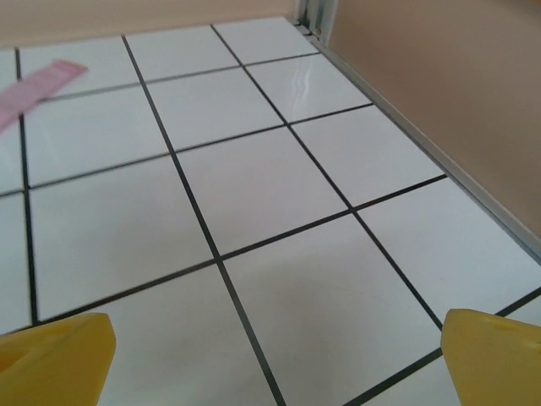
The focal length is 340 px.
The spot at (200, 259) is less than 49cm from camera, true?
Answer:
Yes
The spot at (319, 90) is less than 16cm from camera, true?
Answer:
No
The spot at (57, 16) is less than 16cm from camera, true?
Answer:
No
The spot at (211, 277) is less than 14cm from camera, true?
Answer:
No
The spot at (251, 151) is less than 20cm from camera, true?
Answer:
No
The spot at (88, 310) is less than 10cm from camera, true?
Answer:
No
